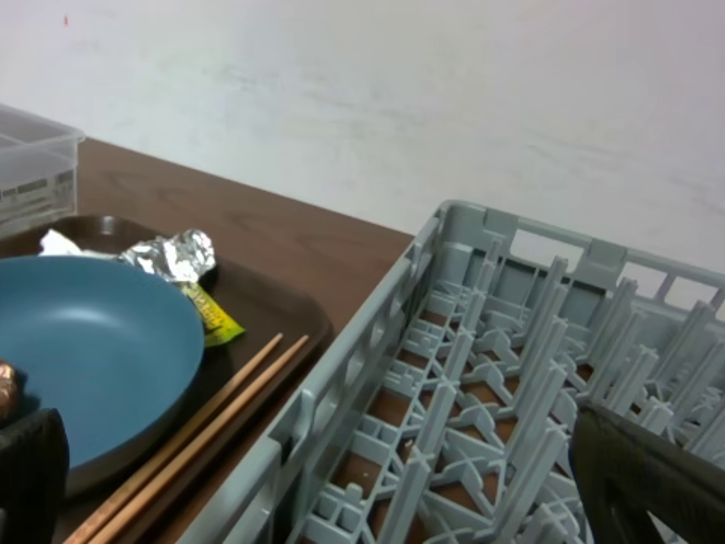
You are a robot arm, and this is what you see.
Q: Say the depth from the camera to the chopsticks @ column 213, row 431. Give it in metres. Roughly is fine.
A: Maybe 0.30 metres.
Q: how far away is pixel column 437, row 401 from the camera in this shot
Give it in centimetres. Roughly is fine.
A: Somewhere near 32 centimetres.
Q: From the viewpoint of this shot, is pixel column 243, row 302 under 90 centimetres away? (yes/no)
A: yes
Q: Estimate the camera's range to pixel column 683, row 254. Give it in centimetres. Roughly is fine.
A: It's about 56 centimetres away.
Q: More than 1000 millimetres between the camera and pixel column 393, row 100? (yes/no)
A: no
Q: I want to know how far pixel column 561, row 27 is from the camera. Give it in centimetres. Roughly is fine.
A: Looks like 51 centimetres.
